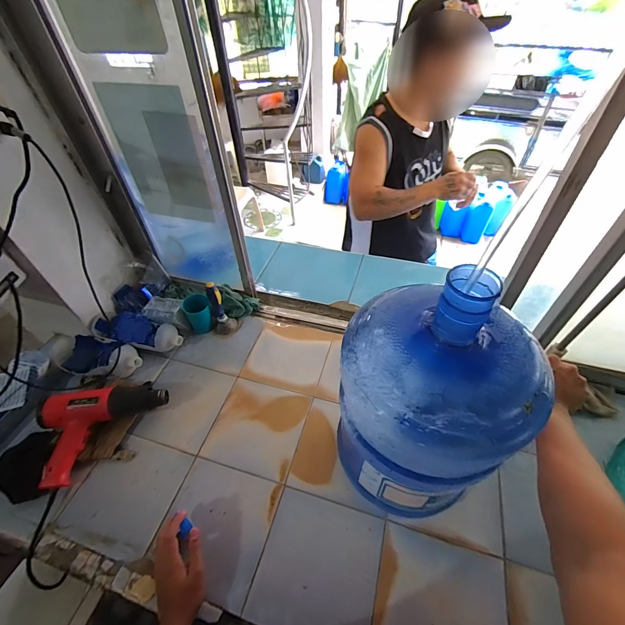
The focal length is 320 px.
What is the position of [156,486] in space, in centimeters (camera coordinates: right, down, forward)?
(-32.3, 36.0, 66.7)

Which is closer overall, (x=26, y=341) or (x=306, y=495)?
(x=306, y=495)

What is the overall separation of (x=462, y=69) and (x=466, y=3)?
18.9 cm

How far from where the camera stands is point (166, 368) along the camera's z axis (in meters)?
0.876

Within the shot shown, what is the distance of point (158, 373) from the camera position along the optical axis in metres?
0.867

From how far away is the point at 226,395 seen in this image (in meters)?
0.807

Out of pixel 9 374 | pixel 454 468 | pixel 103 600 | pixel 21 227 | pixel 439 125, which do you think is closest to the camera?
pixel 454 468

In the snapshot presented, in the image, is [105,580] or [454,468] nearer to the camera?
[454,468]

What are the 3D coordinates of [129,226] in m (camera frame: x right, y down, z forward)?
(-0.535, -0.250, 0.942)

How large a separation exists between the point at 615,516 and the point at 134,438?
83.4 cm

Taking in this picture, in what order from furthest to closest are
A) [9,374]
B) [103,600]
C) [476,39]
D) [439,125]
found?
[103,600]
[439,125]
[476,39]
[9,374]

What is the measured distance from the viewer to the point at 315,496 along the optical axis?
2.117 feet

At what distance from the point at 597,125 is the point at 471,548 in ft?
2.296

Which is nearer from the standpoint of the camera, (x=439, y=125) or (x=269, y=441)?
(x=269, y=441)

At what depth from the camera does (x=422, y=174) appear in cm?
117.9

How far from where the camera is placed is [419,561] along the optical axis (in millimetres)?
565

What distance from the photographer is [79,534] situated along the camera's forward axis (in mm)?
624

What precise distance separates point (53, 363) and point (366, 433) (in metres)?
0.850

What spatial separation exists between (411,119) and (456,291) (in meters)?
1.024

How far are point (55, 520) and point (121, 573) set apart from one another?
0.195 m

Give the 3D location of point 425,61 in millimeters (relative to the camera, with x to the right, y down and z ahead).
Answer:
(338, -749, 962)

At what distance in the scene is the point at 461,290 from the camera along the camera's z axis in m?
0.326

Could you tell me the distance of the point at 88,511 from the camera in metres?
0.643
